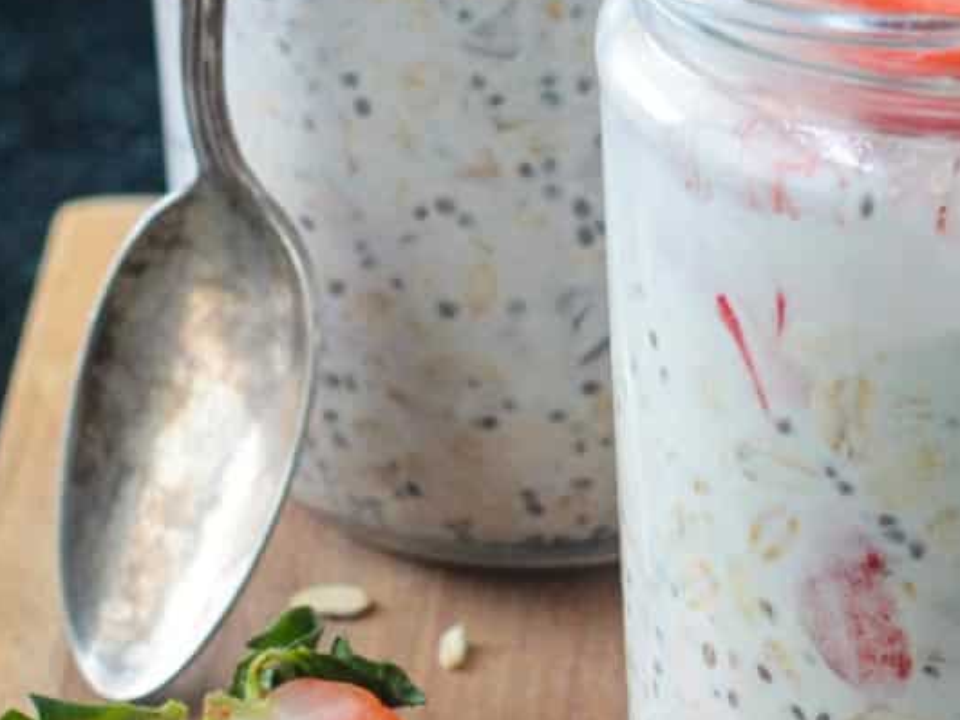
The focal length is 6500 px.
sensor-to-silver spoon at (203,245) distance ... 66.4 centimeters
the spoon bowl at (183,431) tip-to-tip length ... 5.3 centimeters
